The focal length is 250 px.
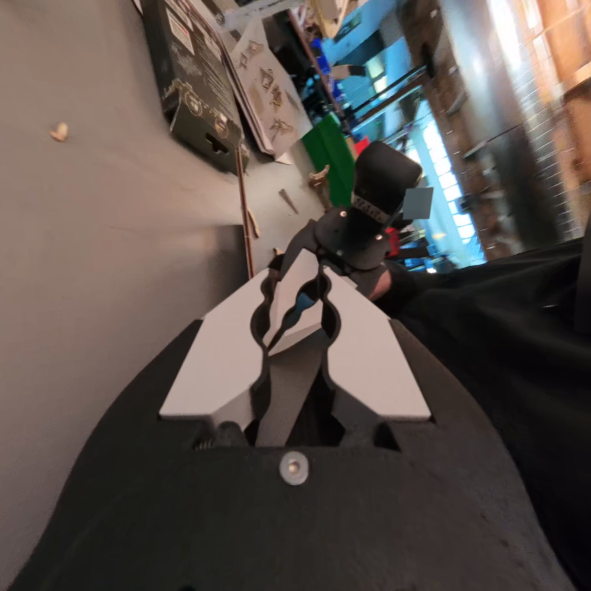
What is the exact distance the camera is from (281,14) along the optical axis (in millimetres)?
2010

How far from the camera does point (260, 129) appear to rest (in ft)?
1.152

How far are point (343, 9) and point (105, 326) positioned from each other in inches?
22.71

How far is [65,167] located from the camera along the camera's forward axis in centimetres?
13.4

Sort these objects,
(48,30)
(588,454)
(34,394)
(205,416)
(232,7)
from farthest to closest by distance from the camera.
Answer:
(232,7), (588,454), (48,30), (34,394), (205,416)

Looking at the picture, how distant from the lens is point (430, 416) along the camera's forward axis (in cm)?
6.2

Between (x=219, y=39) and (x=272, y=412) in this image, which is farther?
(x=219, y=39)

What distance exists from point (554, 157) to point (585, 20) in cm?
136.3

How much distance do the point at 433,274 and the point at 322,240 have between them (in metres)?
0.284

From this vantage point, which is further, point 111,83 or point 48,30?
point 111,83

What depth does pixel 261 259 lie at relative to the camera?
0.278 m

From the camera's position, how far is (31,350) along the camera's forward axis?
99 mm

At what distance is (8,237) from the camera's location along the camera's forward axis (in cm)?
10.5

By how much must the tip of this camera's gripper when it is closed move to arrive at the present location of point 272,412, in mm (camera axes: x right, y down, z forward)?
(-19, 113, 54)

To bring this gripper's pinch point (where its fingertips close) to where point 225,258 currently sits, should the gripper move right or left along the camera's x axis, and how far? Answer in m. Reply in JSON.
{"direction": "left", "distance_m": 0.063}

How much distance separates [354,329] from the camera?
8.9 centimetres

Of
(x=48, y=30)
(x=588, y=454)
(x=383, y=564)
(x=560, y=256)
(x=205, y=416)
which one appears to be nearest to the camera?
(x=383, y=564)

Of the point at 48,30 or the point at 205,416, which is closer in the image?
the point at 205,416

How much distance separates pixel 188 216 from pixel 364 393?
19.5 centimetres

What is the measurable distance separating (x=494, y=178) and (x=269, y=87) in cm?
610.8

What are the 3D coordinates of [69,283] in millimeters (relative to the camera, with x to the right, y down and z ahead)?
(-107, -5, 118)

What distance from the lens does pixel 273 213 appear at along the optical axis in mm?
355

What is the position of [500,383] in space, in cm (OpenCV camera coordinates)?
(20.1, 8.6, 24.3)

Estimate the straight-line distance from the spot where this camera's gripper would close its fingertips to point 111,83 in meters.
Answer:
0.198

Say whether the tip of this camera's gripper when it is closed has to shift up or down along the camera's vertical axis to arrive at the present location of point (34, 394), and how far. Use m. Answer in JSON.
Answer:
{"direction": "down", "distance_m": 0.053}

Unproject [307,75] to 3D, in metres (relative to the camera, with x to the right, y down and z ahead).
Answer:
(0.154, -2.719, 3.066)

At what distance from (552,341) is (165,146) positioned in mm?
389
